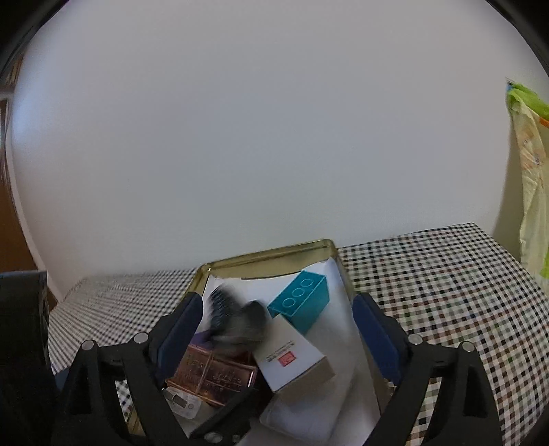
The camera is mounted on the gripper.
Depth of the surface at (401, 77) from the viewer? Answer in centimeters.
Approximately 23.0 centimeters
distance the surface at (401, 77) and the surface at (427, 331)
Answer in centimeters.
Approximately 37.7 centimeters
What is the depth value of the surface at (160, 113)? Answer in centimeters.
Approximately 32.9 centimeters
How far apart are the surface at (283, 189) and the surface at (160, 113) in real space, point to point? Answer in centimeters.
Approximately 30.0 centimeters
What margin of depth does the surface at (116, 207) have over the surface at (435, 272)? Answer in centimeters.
Approximately 17.0 centimeters
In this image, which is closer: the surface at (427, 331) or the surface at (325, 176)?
The surface at (427, 331)
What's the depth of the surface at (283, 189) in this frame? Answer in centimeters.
Approximately 37.1 centimeters
